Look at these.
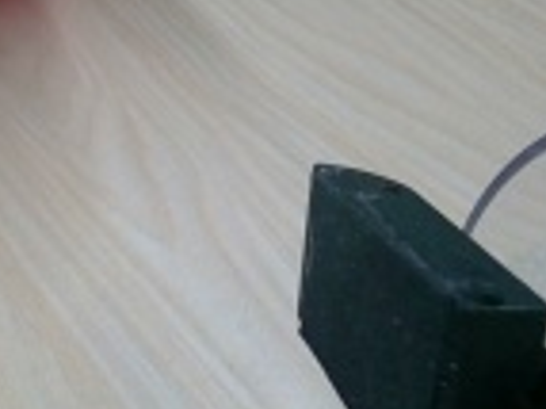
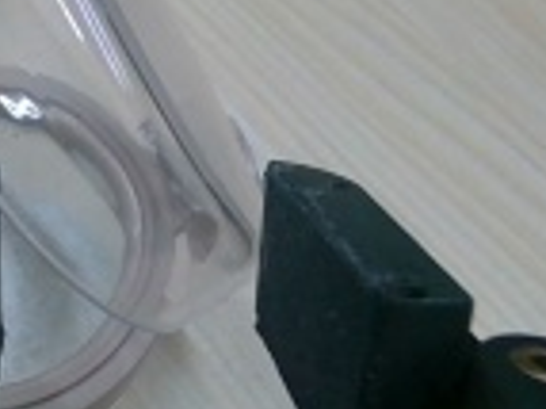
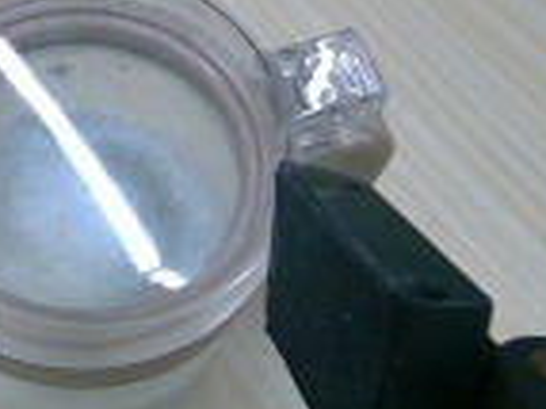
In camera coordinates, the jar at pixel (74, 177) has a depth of 159 millimeters.
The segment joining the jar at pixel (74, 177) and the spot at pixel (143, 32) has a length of 34 millimeters.
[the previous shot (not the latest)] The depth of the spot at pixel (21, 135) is 163 millimeters.
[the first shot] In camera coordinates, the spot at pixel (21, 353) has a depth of 261 millimeters.
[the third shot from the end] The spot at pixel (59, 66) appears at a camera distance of 348 millimeters.
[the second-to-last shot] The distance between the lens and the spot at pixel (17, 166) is 161 millimeters.
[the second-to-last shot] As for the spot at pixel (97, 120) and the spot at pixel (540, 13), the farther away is the spot at pixel (540, 13).
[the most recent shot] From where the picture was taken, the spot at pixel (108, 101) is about 166 millimeters away.
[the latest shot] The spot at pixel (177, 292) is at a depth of 152 millimeters.
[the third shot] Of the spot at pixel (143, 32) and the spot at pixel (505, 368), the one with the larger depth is the spot at pixel (143, 32).
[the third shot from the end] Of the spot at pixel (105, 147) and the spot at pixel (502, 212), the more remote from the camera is the spot at pixel (105, 147).
